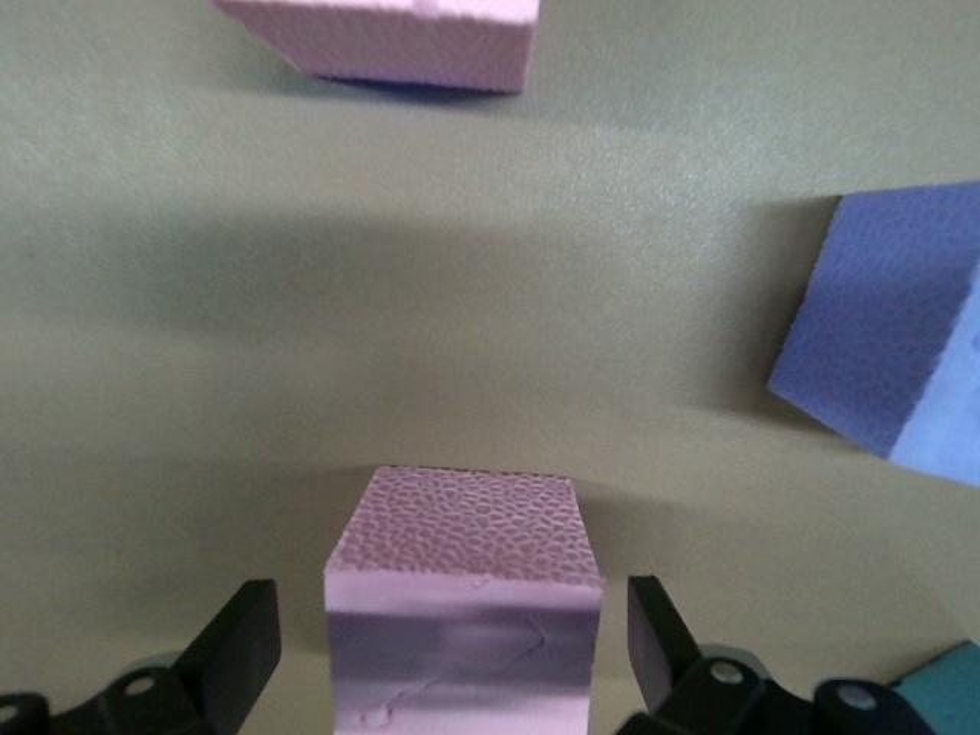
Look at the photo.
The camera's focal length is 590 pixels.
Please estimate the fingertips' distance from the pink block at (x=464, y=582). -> 40 millimetres
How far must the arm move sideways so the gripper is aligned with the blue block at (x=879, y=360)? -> Right by 97 millimetres
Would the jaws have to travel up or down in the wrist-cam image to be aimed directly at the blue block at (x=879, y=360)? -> Up
